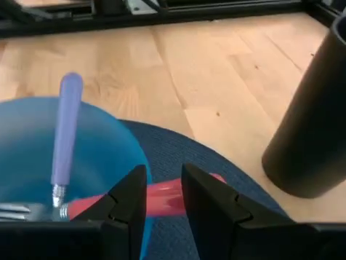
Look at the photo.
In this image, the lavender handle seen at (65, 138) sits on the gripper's left.
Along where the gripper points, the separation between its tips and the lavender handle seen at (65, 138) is 6 centimetres.
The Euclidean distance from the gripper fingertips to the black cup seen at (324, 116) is 11 centimetres.
